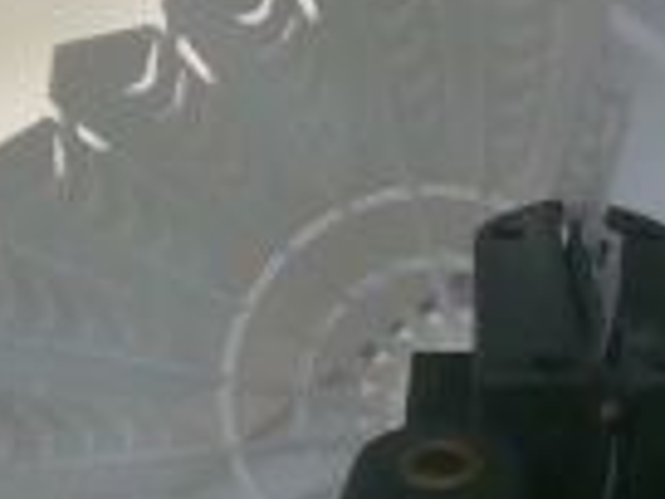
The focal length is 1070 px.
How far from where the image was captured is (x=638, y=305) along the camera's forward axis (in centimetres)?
8.9

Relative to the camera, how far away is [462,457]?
7.4 cm

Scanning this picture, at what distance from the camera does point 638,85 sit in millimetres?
363

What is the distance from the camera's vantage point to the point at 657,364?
80 mm

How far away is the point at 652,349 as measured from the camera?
0.082 m

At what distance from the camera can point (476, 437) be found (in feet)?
0.247

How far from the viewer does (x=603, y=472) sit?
78 mm
